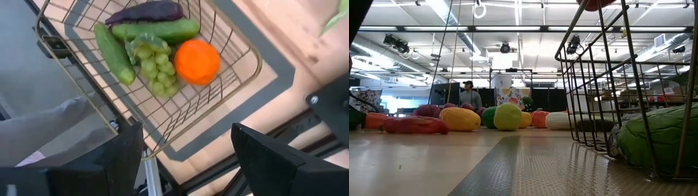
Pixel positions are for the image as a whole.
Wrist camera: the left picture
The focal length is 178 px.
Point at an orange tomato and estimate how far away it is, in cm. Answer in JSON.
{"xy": [197, 61], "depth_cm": 26.7}
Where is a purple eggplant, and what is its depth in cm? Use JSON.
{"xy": [148, 11], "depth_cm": 30.8}
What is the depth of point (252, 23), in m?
0.291
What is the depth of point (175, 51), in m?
0.319
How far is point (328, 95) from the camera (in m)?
0.257
